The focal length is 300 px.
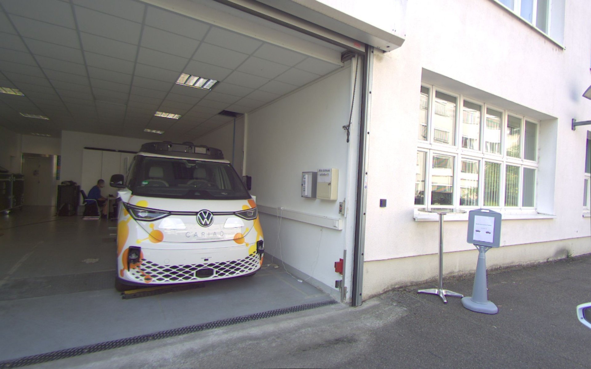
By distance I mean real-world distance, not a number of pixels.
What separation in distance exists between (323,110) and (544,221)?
5.96 m

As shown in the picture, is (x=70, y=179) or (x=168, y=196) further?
(x=70, y=179)

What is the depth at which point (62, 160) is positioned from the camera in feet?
36.8

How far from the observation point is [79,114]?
8130 millimetres

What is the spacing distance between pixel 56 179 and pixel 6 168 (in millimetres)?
2021

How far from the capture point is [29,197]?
44.0 ft

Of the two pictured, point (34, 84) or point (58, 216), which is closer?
point (34, 84)

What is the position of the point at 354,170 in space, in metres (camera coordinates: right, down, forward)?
(0.75, -0.21, 3.98)

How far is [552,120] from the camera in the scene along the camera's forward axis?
6.91 meters

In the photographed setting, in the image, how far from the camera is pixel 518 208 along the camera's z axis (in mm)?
6803

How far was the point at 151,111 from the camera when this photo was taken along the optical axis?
735cm

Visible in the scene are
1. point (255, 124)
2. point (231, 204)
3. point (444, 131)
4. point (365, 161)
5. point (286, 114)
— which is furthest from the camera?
point (444, 131)

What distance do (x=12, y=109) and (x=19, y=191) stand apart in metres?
7.37

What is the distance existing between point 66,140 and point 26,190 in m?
4.34

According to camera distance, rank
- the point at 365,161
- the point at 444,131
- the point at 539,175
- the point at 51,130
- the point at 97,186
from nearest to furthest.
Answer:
the point at 365,161 < the point at 539,175 < the point at 444,131 < the point at 97,186 < the point at 51,130

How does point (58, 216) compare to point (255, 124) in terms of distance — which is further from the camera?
point (58, 216)

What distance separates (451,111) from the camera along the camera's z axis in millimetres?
5502

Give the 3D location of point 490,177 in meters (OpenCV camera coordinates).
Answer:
(4.26, -0.19, 6.71)

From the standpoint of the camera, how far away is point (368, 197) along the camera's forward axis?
12.9ft

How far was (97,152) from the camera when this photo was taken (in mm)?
11452

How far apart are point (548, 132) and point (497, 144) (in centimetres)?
164

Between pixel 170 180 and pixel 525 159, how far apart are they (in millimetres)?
7638

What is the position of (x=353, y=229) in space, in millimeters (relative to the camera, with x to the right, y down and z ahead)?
(716, 532, 3893)
